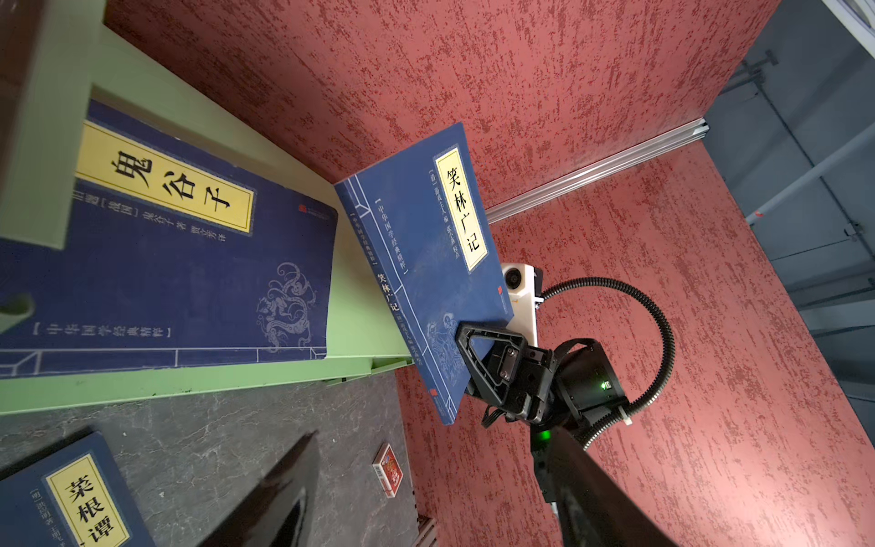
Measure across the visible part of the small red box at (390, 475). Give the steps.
Real span ~ 10.1 cm
Edges: (379, 451), (397, 490)
Span in pixels = sqrt((397 - 379)**2 + (490 - 451)**2) = 43 px
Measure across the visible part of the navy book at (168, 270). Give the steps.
Real span ~ 12.6 cm
Edges: (168, 135), (168, 367)
Span in pixels = 367 - 135 = 232 px
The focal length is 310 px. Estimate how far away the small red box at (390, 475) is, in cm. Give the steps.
Distance = focal length * real span / span in pixels = 310 * 10.1 / 43 = 72.8 cm
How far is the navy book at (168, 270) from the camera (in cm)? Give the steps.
Distance = focal length * real span / span in pixels = 310 * 12.6 / 232 = 16.8 cm
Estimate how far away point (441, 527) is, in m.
0.837
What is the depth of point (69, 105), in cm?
10.0
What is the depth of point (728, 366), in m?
0.666
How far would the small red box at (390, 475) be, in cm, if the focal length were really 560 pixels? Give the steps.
Distance = focal length * real span / span in pixels = 560 * 10.1 / 43 = 131.5 cm
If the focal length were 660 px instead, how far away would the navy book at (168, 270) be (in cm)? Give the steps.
Distance = focal length * real span / span in pixels = 660 * 12.6 / 232 = 35.8 cm
